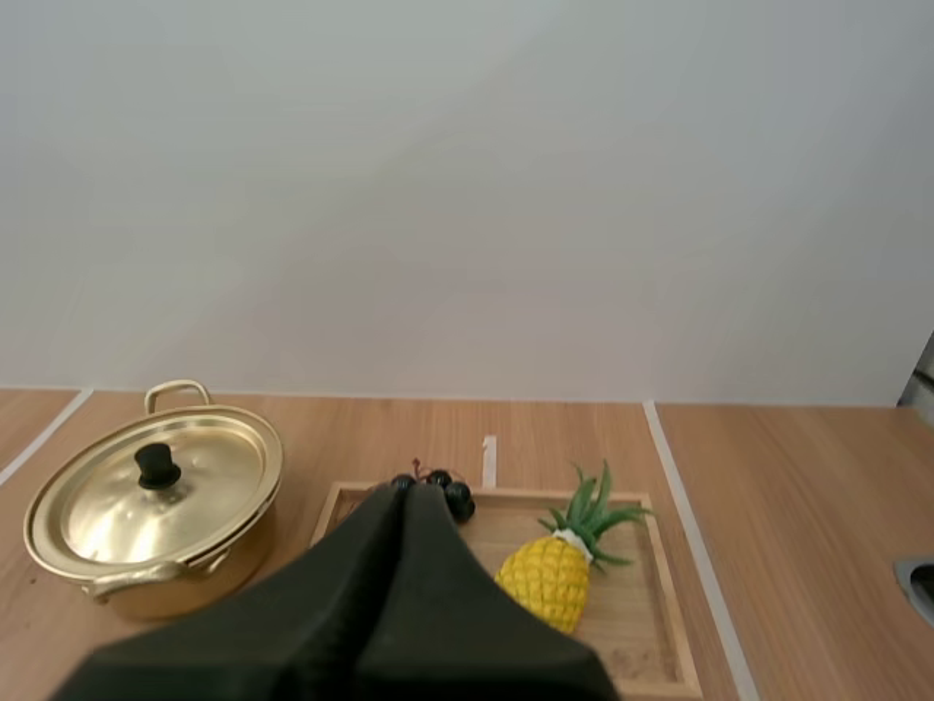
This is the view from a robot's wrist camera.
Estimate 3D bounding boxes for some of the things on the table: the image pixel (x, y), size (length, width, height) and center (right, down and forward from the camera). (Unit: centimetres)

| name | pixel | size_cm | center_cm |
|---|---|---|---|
| gold metal pot | [168, 513] | [32.2, 16.5, 9.9] | [-23.0, 8.2, 47.3] |

